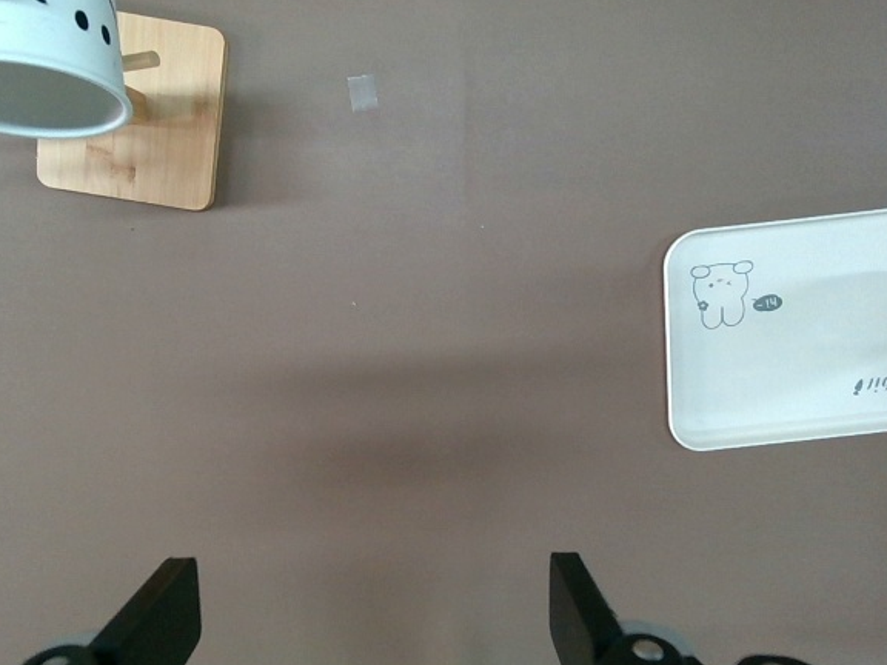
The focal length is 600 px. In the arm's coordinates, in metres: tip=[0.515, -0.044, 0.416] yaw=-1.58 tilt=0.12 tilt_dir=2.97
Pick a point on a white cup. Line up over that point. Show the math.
White cup: pixel (19, 51)
Where the gripper would land: (413, 317)
Error right in the picture ≈ -0.162 m
Error up in the picture ≈ 0.171 m
Picture right, in the arm's axes = (cos(yaw), sin(yaw)) = (cos(-1.58), sin(-1.58)) = (-0.009, -1.000)
Picture up, in the arm's axes = (-sin(yaw), cos(yaw)) = (1.000, -0.009)
Move = error right × picture right + error up × picture up = -0.162 × (-0.009, -1.000) + 0.171 × (1.000, -0.009) = (0.172, 0.160) m
Target = tip + move = (0.515, -0.044) + (0.172, 0.160) = (0.687, 0.116) m
Distance to move = √(0.172² + 0.160²) = 0.235 m
Already lined up (within 0.02 m)? 0.235 ≥ 0.02, so no
